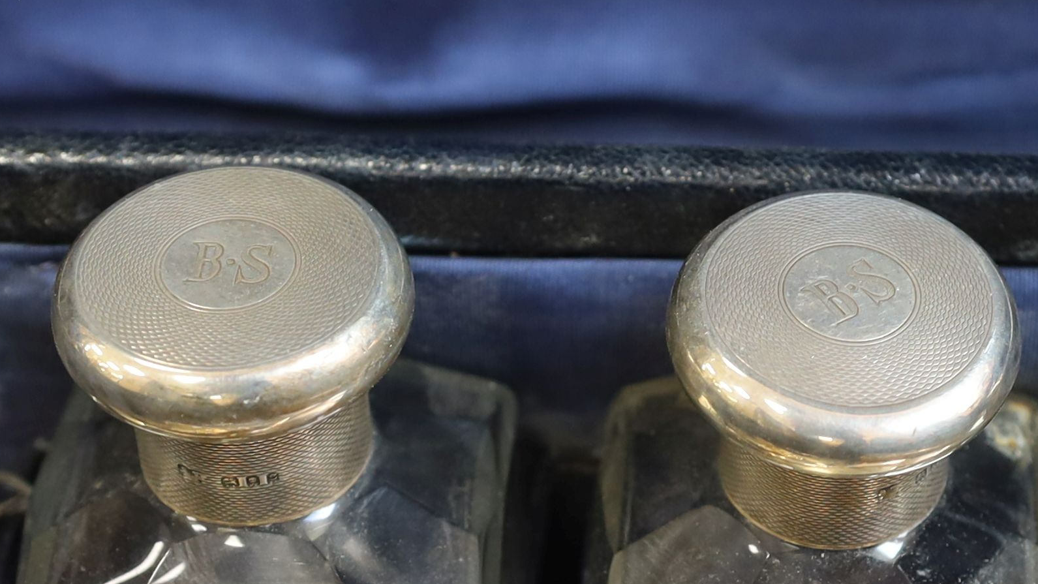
Any idea how wide the engine-turned silver lid @ <238, 335> is?
(1) 5.9 centimetres
(2) 4.2 centimetres
Answer: 2
In this picture, how far from the camera is the clear cut glass bottle @ <261, 477>?
(1) 153.6 centimetres
(2) 35.0 centimetres
(3) 57.3 centimetres
(4) 93.8 centimetres
Answer: 2
What depth would a depth sensor at the camera report for the engine-turned silver lid @ <238, 335>?
(1) 33.6 centimetres
(2) 18.8 centimetres
(3) 60.1 centimetres
(4) 10.6 centimetres
Answer: 1
